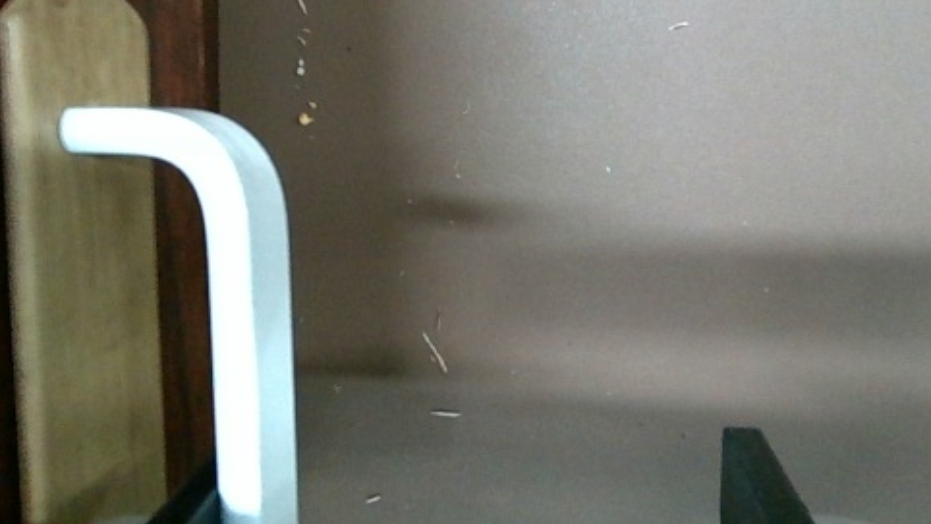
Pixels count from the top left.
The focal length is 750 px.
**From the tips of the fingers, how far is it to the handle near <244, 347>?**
Estimated at 69 millimetres.

